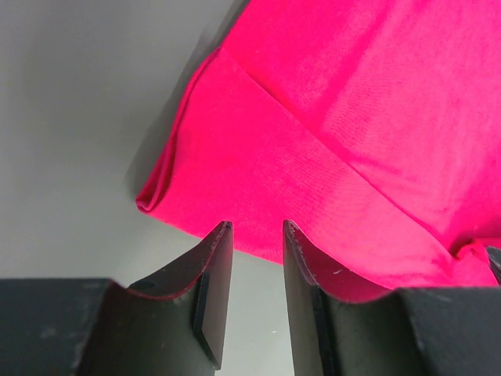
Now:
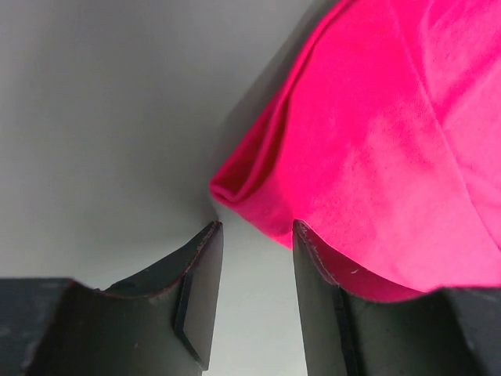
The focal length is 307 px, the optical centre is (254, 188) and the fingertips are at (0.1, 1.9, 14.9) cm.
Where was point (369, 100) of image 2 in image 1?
[246, 124]
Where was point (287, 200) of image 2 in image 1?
[196, 204]
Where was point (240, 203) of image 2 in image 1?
[153, 210]
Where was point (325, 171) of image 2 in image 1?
[225, 178]
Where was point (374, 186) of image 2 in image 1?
[274, 184]
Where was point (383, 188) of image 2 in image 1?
[285, 185]
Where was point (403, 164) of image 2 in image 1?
[295, 164]
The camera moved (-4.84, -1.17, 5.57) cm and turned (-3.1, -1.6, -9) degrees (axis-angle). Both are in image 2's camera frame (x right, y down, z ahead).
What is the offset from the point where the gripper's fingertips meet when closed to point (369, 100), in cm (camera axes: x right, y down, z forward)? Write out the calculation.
Same point in image 1: (246, 124)
Lens distortion: small
With the camera's turn undone = (246, 124) rotated by (3.1, 1.6, 9) degrees = (266, 107)
Shift in x = 266 − 369 = -103 px
Pixels from centre = 266 − 254 = 12 px
Depth = (focal length × move right − pixels from centre × move ahead) ÷ shift = (307 × (-4.84) − 12 × 5.57) ÷ (-103) = (-1485.88 − 66.84) ÷ (-103) = -1552.72 ÷ (-103) = 15.1 cm
Right of the camera = (x − centre x) × depth ÷ focal length = (369 − 254) × 15.1 ÷ 307 = 5.7 cm
Down from the camera = (y − centre y) × depth ÷ focal length = (100 − 188) × 15.1 ÷ 307 = -4.3 cm
Offset = (right, down, depth) − fingertips = (5.7, -4.3, 15.1) − (0.1, 1.9, 14.9) = (5.6, -6.2, 0.2) cm
Between the fingers? no
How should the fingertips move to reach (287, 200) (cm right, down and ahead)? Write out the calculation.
Same point in image 1: (196, 204)
Lens distortion: small
With the camera's turn undone = (196, 204) rotated by (3.1, 1.6, 9) degrees = (204, 179)
Shift in x = 204 − 287 = -83 px
Pixels from centre = 204 − 254 = -50 px
Depth = (focal length × move right − pixels from centre × move ahead) ÷ shift = (307 × (-4.84) − (-50) × 5.57) ÷ (-83) = (-1485.88 − (-278.5)) ÷ (-83) = -1207.38 ÷ (-83) = 14.5 cm
Right of the camera = (x − centre x) × depth ÷ focal length = (287 − 254) × 14.5 ÷ 307 = 1.6 cm
Down from the camera = (y − centre y) × depth ÷ focal length = (200 − 188) × 14.5 ÷ 307 = 0.6 cm
Offset = (right, down, depth) − fingertips = (1.6, 0.6, 14.5) − (0.1, 1.9, 14.9) = (1.5, -1.3, -0.4) cm
Between the fingers? maybe
